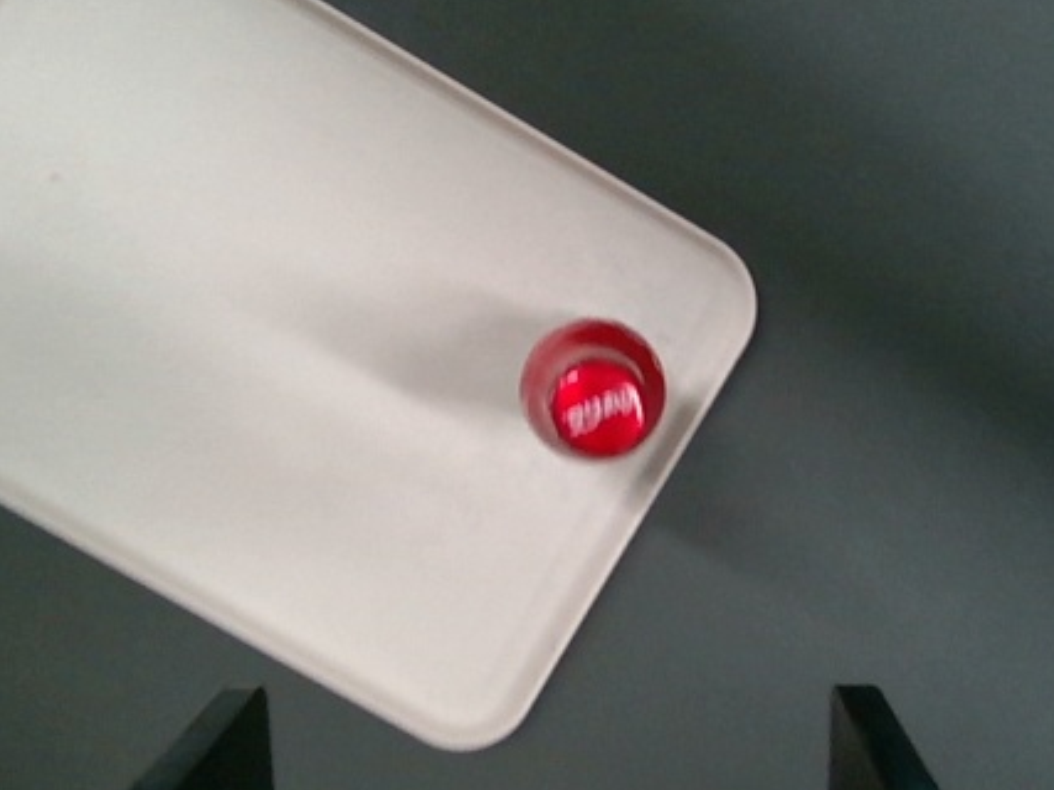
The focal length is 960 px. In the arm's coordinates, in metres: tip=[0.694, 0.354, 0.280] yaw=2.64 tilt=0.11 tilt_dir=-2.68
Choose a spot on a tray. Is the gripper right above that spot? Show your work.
Tray: pixel (169, 280)
Where the gripper would land: (543, 469)
Error right in the picture ≈ -0.168 m
Error up in the picture ≈ 0.090 m
Picture right, in the arm's axes = (cos(yaw), sin(yaw)) = (cos(2.64), sin(2.64)) = (-0.877, 0.481)
Picture up, in the arm's axes = (-sin(yaw), cos(yaw)) = (-0.481, -0.877)
Move = error right × picture right + error up × picture up = -0.168 × (-0.877, 0.481) + 0.090 × (-0.481, -0.877) = (0.104, -0.160) m
New position = tip + move = (0.694, 0.354) + (0.104, -0.160) = (0.798, 0.194) m
Distance to move = √(0.104² + (-0.160)²) = 0.191 m
Lined up (within 0.02 m)? 0.191 ≥ 0.02, so no
